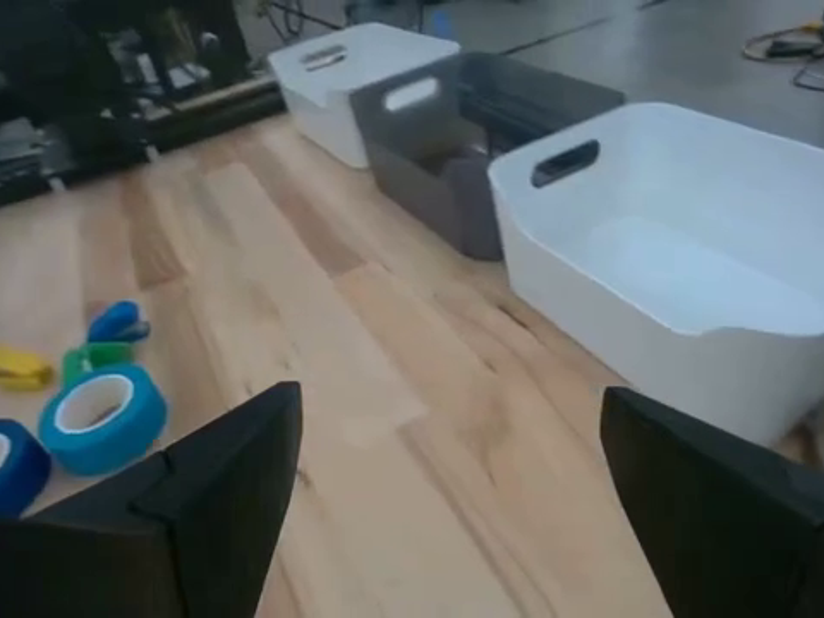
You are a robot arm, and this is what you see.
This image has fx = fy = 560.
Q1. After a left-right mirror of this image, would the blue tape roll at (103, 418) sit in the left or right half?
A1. Right

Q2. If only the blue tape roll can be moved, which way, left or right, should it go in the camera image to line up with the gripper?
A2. Right

